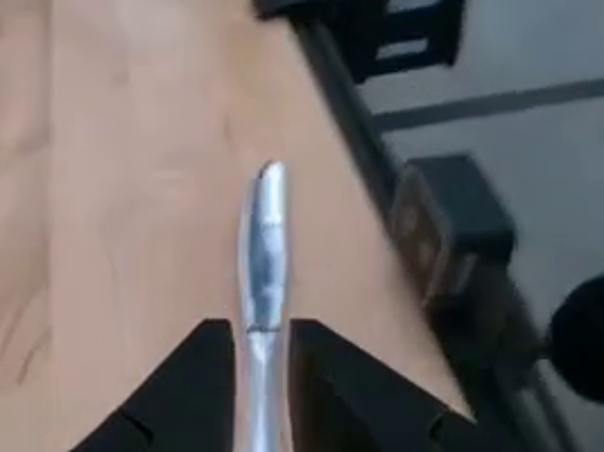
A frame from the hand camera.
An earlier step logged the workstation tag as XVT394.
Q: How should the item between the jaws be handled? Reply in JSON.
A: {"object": "knife", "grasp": "by the handle", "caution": "keep the blade pointed away from people"}
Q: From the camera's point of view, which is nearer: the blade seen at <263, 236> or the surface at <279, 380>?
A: the surface at <279, 380>
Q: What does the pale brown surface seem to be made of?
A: Light wood
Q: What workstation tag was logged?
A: The workstation tag logged was XVT394.
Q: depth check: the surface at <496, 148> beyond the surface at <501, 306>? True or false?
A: true
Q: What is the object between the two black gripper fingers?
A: It is a shiny silver table knife.
